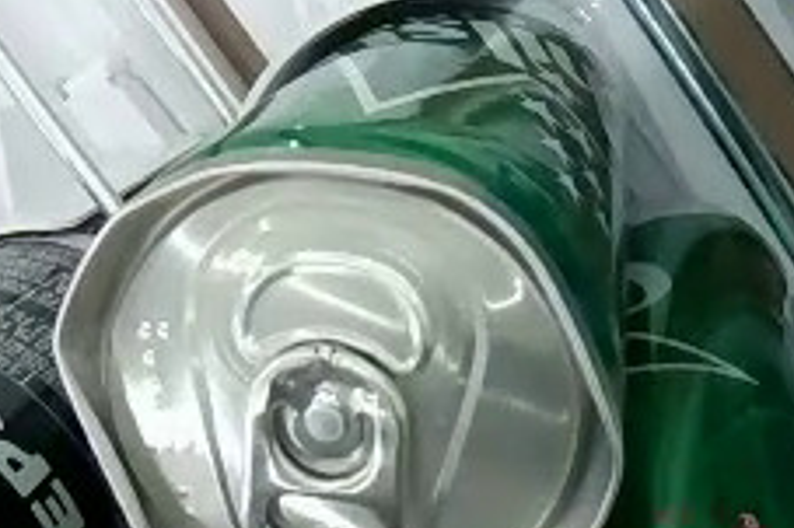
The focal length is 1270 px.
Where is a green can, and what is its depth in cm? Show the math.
Location: (344, 330)
Edges: (64, 316), (613, 316)
Span in the image = 613 − 64 = 549 px
True span ≈ 5.0 cm
Depth = focal length × true span / span in the image = 1270 × 5.0 / 549 = 11.6 cm
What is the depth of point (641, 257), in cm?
19.5
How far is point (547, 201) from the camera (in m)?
0.114
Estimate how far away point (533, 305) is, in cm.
10.7
